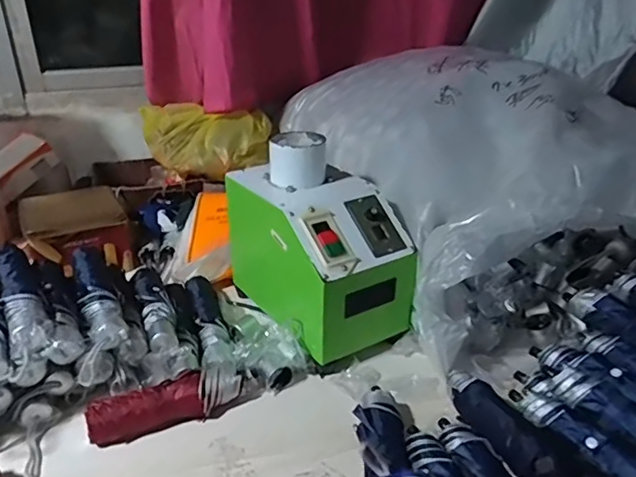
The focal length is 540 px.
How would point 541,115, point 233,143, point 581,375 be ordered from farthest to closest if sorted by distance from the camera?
1. point 233,143
2. point 541,115
3. point 581,375

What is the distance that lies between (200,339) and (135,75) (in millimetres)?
715

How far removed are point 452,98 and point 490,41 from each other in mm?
692

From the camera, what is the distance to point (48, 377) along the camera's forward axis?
68.8 centimetres

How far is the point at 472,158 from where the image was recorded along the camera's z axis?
88.0cm

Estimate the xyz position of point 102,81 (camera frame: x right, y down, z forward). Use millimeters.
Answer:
(-500, -358, 1245)

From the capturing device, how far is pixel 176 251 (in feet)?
3.484

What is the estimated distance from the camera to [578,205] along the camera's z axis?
2.493ft

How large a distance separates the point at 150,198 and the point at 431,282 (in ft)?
2.373

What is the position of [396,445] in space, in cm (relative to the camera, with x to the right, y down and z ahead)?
(9.3, 24.6, 63.1)

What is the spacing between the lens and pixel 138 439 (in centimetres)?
67.9

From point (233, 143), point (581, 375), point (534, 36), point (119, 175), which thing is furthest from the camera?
point (534, 36)

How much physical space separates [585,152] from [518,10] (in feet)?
2.865

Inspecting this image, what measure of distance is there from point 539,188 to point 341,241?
0.271 m

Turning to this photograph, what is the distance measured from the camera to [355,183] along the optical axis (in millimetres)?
850

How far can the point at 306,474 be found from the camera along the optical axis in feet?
2.077

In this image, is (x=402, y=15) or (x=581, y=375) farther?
(x=402, y=15)

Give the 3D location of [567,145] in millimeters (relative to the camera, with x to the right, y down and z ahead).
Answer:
(346, -127, 788)

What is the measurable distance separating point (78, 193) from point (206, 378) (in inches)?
22.40

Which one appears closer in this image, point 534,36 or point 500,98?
point 500,98

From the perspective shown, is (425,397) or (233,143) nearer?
(425,397)

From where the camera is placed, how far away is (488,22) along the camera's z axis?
5.003ft

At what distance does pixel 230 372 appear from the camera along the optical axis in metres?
0.736
